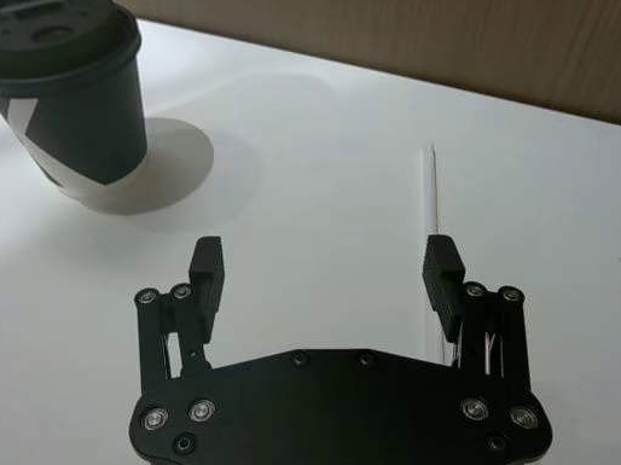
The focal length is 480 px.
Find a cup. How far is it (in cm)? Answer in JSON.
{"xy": [51, 47], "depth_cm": 22.3}
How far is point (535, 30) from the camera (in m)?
0.325
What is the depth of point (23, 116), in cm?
24.0
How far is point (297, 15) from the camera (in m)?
0.392
